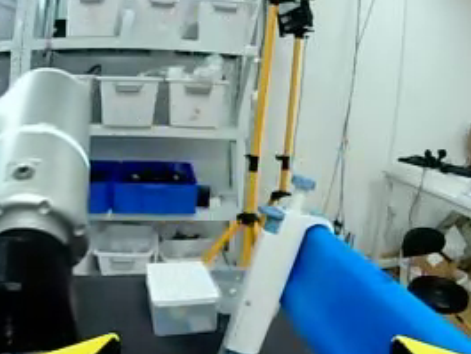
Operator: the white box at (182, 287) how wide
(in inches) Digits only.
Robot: 4.2
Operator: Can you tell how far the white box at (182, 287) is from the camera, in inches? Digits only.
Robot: 22.3
